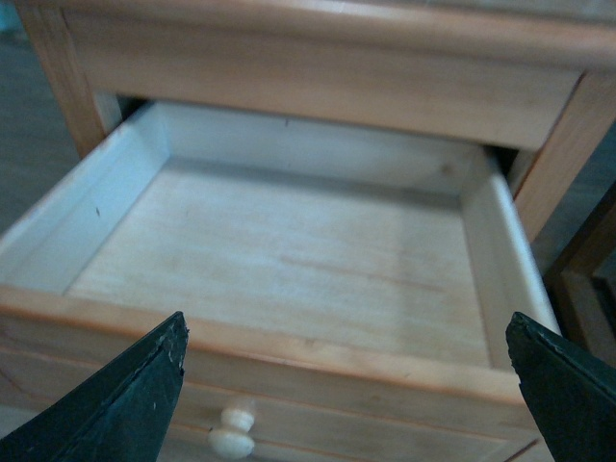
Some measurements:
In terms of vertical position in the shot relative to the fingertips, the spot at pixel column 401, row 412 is further down.
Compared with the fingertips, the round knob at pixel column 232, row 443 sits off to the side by 0.05 m left.
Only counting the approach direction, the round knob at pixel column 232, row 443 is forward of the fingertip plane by 0.04 m.
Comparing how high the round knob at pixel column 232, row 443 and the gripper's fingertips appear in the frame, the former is lower.
